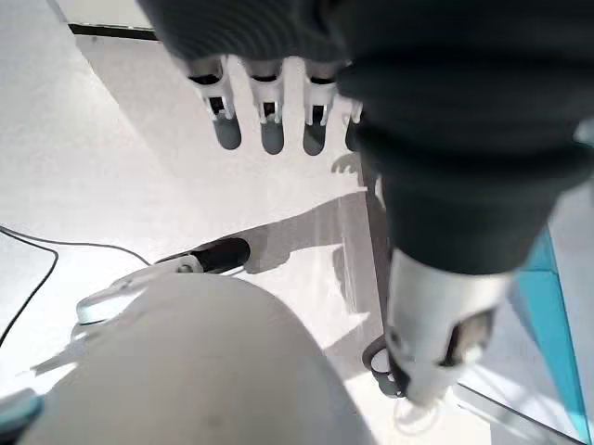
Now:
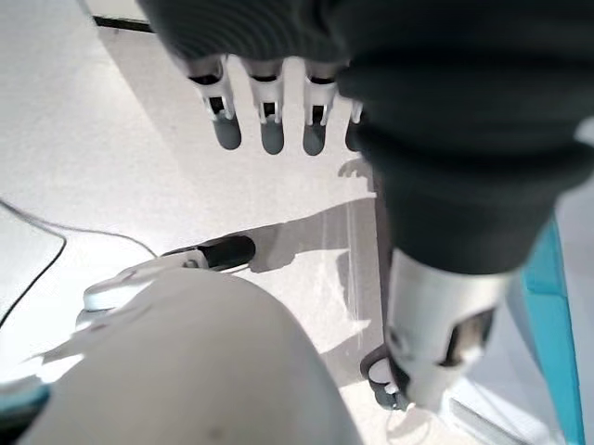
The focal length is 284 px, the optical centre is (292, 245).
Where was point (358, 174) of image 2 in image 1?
[351, 170]
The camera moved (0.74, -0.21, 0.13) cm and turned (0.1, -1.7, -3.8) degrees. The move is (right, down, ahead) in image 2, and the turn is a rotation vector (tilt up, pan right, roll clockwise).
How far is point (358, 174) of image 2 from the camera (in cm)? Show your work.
In image 1: (351, 170)
Lens distortion: small
With the camera's turn undone = (351, 170) rotated by (-0.1, 1.7, 3.8) degrees = (365, 174)
Disparity in x = 365 − 358 = 7 px, too small to triangulate
Estimated depth ≈ 65.0 cm
